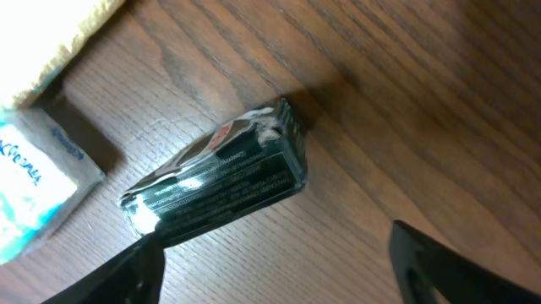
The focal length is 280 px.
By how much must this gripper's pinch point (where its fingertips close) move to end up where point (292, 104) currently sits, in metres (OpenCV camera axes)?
(0.013, -0.059, 0.045)

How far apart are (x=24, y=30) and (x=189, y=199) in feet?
0.35

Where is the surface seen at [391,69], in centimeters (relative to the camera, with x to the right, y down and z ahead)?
(6.0, -3.9, 13.2)

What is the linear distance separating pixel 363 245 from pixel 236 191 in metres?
0.10

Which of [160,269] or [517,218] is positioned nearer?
[160,269]

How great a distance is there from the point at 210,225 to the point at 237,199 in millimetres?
13

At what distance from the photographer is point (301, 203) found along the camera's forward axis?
15.1cm

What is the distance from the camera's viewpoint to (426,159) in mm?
139

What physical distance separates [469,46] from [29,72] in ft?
0.67

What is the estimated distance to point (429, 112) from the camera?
0.13 metres

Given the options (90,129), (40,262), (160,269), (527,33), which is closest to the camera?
(160,269)

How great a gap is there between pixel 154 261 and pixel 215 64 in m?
0.10

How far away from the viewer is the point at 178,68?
0.14 meters

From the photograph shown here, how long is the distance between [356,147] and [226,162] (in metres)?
0.09

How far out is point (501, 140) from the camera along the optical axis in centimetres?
13.3

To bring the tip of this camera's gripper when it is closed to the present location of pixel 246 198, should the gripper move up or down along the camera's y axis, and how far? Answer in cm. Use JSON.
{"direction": "up", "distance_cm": 2.0}

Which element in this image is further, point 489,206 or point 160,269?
point 489,206

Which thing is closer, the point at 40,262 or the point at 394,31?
the point at 394,31

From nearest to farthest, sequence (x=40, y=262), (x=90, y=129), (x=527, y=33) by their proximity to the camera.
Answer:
(x=527, y=33) → (x=90, y=129) → (x=40, y=262)

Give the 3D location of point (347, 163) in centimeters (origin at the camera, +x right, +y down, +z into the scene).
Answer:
(4.2, 0.7, 14.4)

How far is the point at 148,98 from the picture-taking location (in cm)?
14.8

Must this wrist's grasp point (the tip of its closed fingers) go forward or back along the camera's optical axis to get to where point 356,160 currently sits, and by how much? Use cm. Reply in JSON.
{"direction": "forward", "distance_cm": 4.8}

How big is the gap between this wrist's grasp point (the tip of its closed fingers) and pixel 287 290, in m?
0.09

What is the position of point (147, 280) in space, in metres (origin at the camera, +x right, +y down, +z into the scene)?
(-0.036, 0.038, 0.080)

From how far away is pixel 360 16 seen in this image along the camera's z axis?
0.13 metres

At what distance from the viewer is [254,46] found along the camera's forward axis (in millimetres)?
137

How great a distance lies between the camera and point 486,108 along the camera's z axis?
0.13 meters
